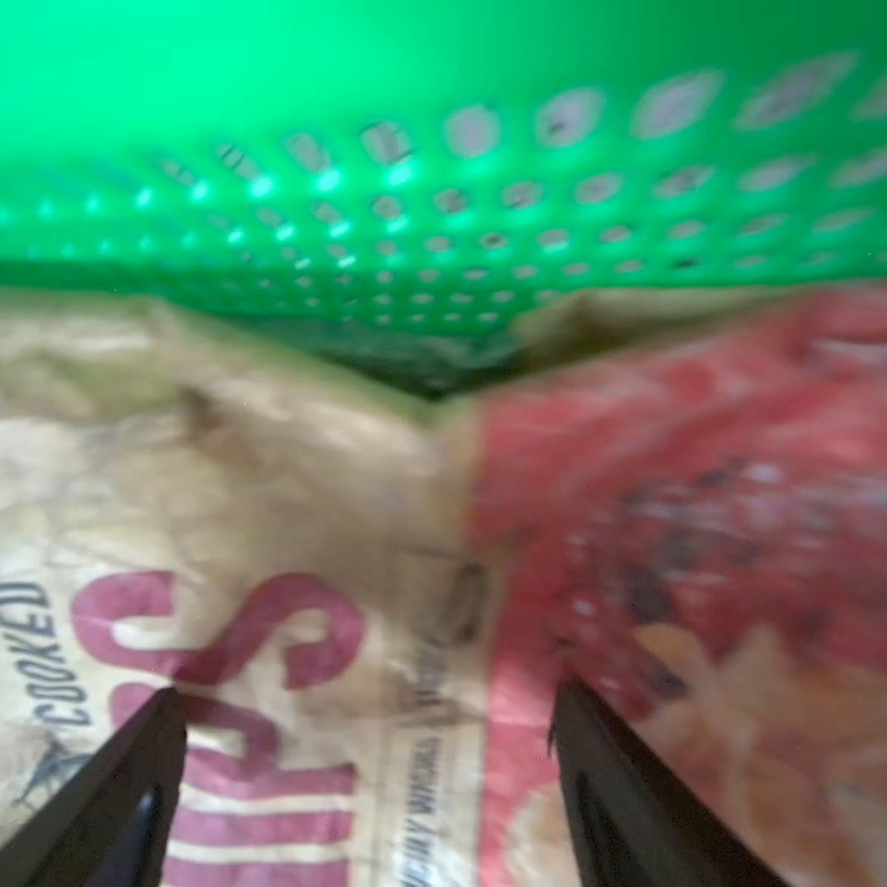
[request] How far off is the basket at (83, 158) from the fingertips in each gripper direction, in meters? Answer in a sentence.
[reply] To land the fingertips on the basket at (83, 158), translate the gripper 0.036 meters to the left, 0.089 meters up and 0.005 meters forward.
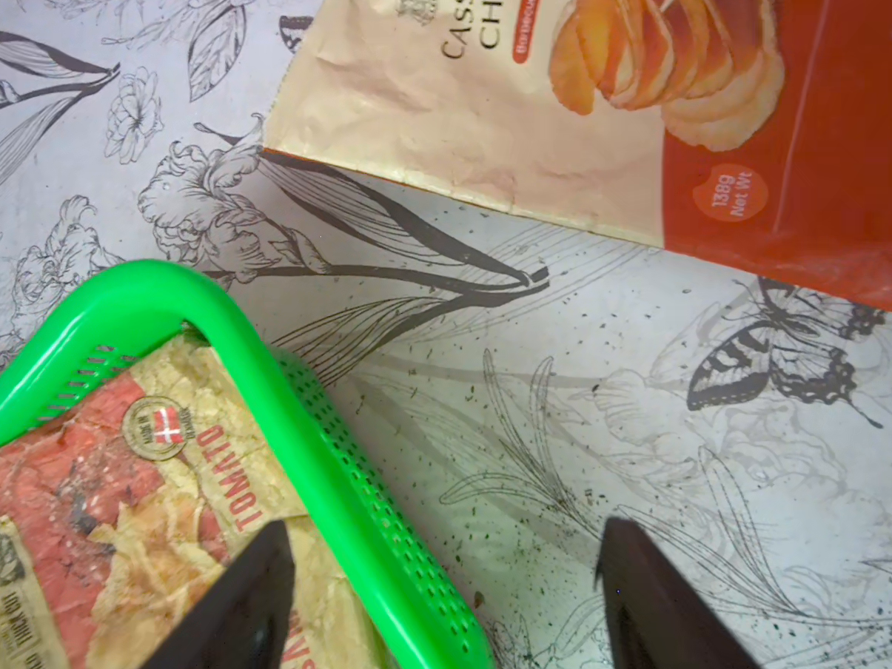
[request] How far off is the orange bag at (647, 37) from the fingertips in each gripper direction, in meters? Answer in a sentence.
[reply] To land the fingertips on the orange bag, translate the gripper 0.086 meters to the right, 0.074 meters up and 0.178 meters forward.
